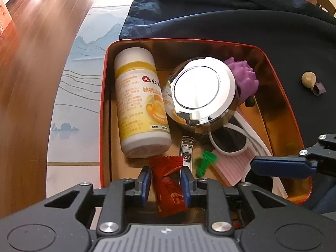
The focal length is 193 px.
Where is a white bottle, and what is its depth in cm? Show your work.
Position in the image: (140, 105)
Opposite edges: (116, 106), (162, 98)
Size in pixels = sqrt((162 - 116)^2 + (106 - 98)^2) = 47 px
True size ≈ 4.2 cm
Depth = focal length * true size / size in pixels = 193 * 4.2 / 47 = 17.2 cm
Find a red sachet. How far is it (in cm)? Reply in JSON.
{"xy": [167, 191], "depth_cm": 15.5}
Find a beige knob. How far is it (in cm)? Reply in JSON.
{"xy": [308, 79], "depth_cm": 25.6}
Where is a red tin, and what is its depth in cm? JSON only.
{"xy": [280, 88], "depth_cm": 18.0}
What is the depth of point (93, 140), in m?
0.196
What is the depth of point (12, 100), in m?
1.001
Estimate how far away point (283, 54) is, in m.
0.294
